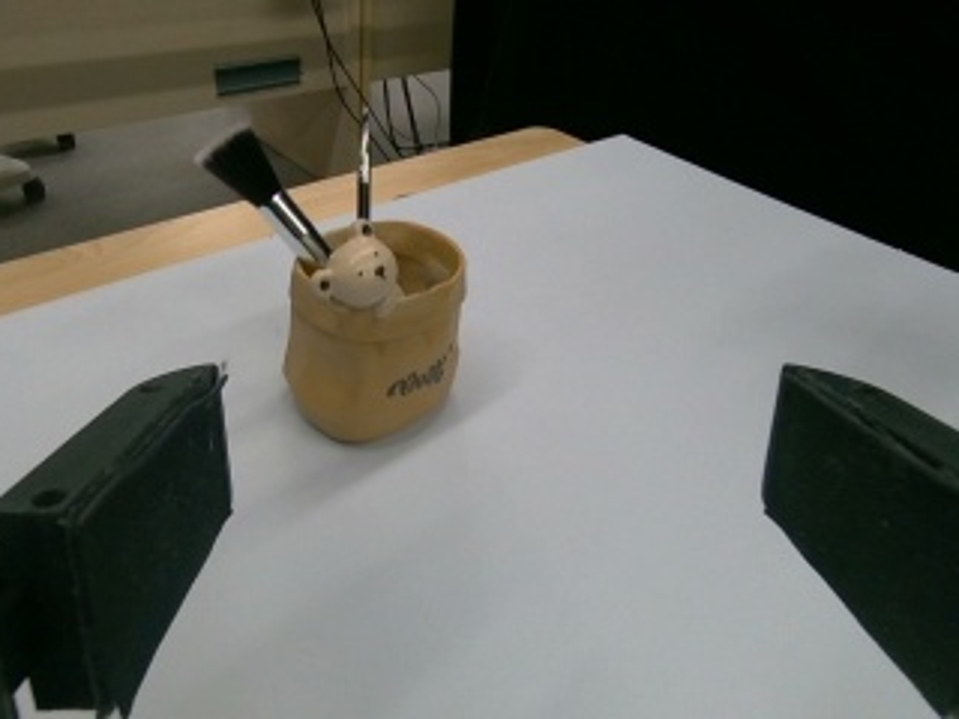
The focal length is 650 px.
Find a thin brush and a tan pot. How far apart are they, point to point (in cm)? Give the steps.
Thin brush: at (232, 157), depth ≈ 25.3 cm
Tan pot: at (370, 366), depth ≈ 27.5 cm
Difference across the image ≈ 9.7 cm
Depth difference = 27.5 - 25.3 = 2.2 cm
Straight-line distance = √(difference across the image² + depth difference²) = √(9.7² + 2.2²) = 9.9 cm
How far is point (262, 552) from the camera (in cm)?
25.7
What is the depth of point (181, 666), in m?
0.220
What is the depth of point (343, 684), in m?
0.220
